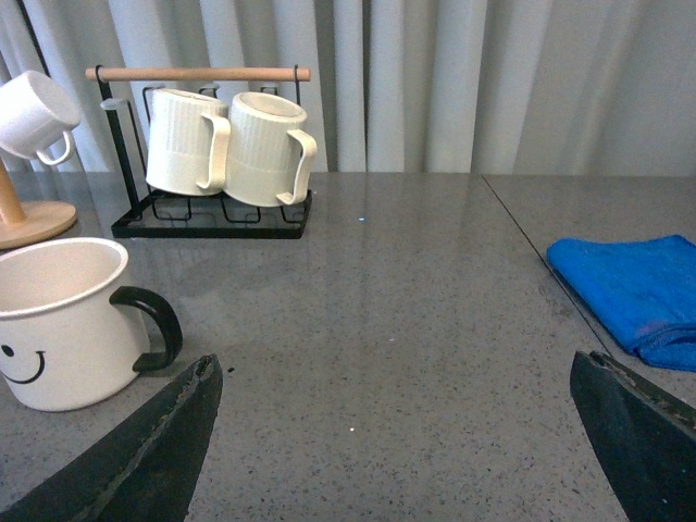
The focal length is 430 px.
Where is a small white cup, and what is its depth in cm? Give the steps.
Location: (189, 127)
Endpoints: (184, 194), (193, 94)
Apparent size = sqrt((193 - 184)^2 + (194 - 94)^2) = 100 px
Real size ≈ 10.1 cm
Depth = focal length * real size / apparent size = 430 * 10.1 / 100 = 43.4 cm
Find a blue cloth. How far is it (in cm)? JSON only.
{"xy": [636, 285], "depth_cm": 39.2}
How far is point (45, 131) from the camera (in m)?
0.46
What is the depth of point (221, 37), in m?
0.63
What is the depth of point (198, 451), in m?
0.09
